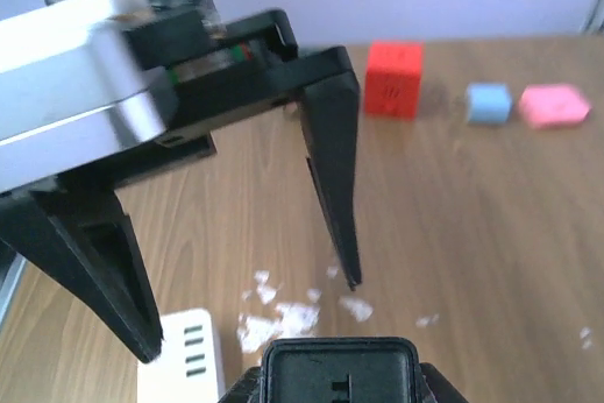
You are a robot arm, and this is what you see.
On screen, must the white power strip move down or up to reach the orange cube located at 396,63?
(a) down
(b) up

(b)

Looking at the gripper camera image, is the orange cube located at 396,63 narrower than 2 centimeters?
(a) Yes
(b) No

(b)

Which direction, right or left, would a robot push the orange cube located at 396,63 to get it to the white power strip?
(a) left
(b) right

(a)

